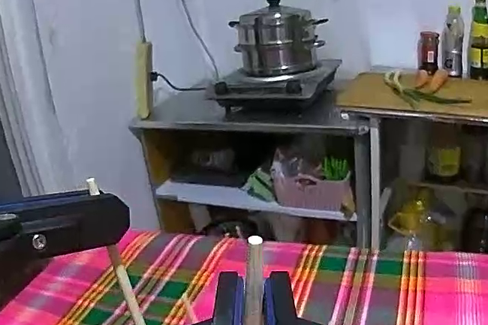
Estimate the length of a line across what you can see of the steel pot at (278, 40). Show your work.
Actual size ≈ 23.2 cm
Opposite edges: (238, 44), (315, 30)
Size in the image = √((315 - 238)² + (44 - 30)²) = 78 px
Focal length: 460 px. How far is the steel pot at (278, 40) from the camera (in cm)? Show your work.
Distance = focal length × actual size / size in the image = 460 × 23.2 / 78 = 136.8 cm
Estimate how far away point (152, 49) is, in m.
1.459
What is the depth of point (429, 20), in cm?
137.4
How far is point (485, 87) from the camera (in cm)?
118.2
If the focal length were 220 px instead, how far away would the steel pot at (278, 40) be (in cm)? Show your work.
Distance = focal length × actual size / size in the image = 220 × 23.2 / 78 = 65.4 cm
